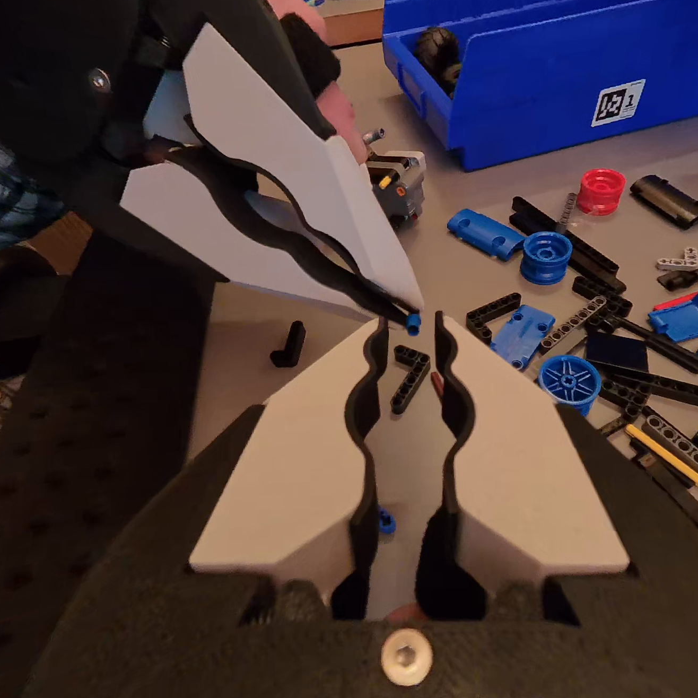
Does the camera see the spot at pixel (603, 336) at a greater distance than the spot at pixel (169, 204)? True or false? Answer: True.
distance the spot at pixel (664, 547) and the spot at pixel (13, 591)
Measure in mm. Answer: 242 mm.
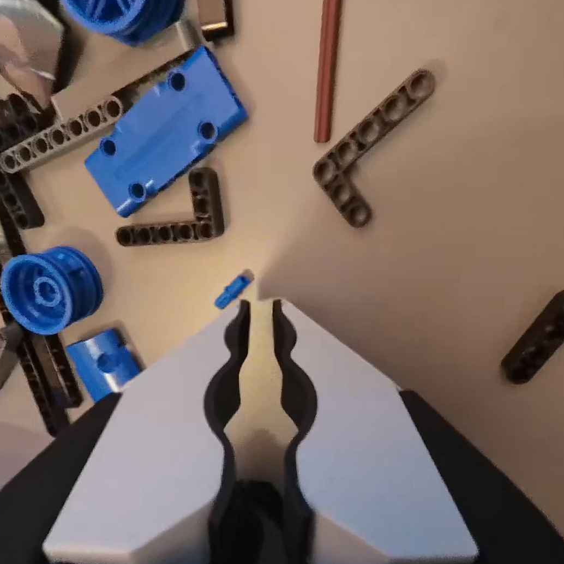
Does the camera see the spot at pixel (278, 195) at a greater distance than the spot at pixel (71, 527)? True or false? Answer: True.
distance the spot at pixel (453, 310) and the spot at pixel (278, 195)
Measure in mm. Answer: 68 mm.
